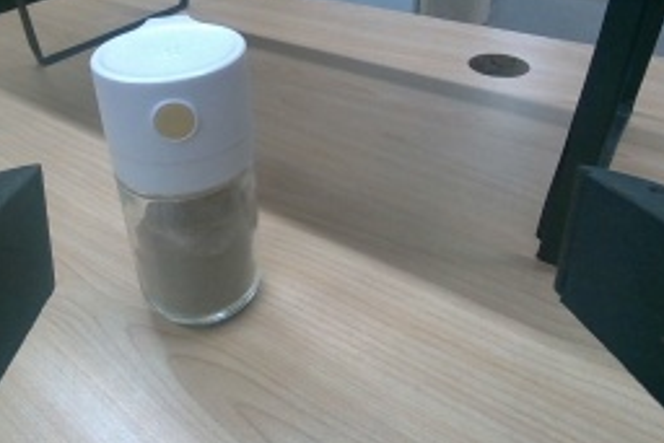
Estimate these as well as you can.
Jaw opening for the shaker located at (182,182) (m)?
Somewhere near 0.067 meters.
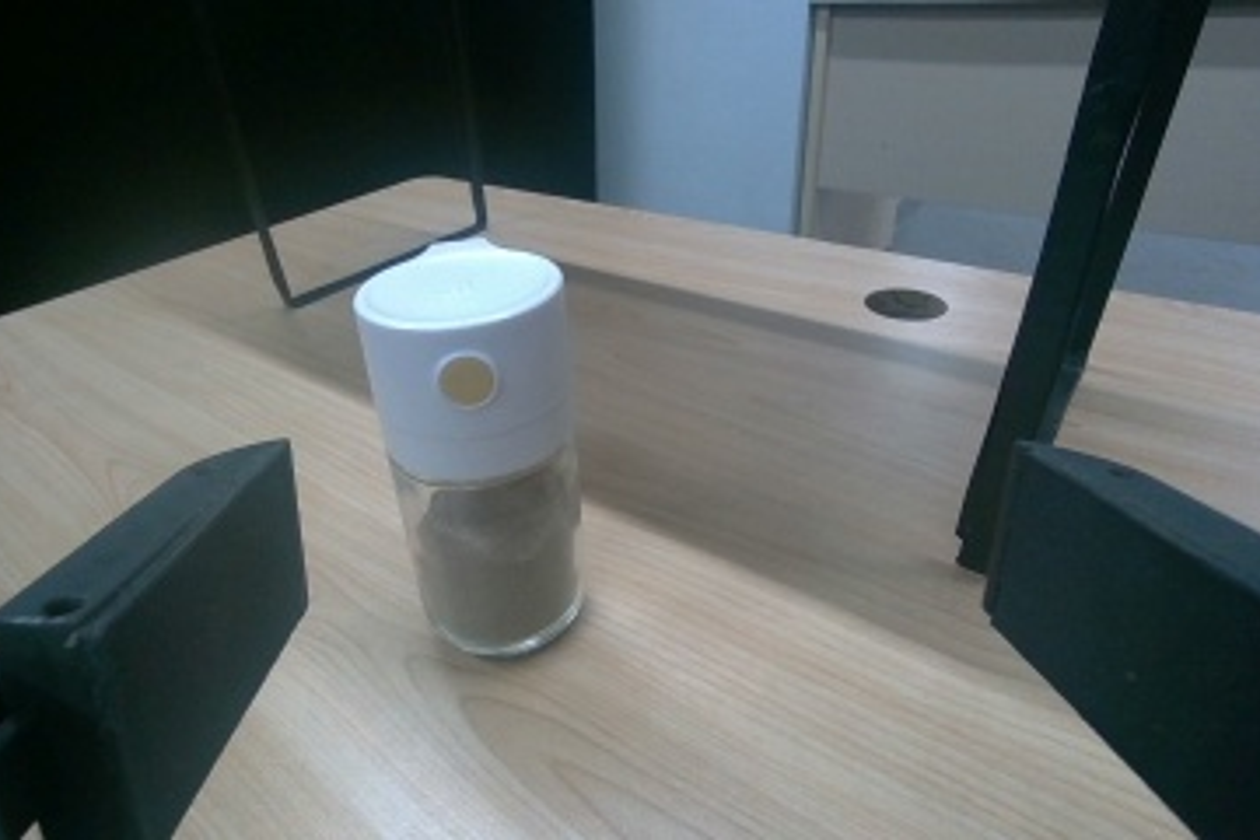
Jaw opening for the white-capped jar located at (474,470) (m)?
Somewhere near 0.066 meters.
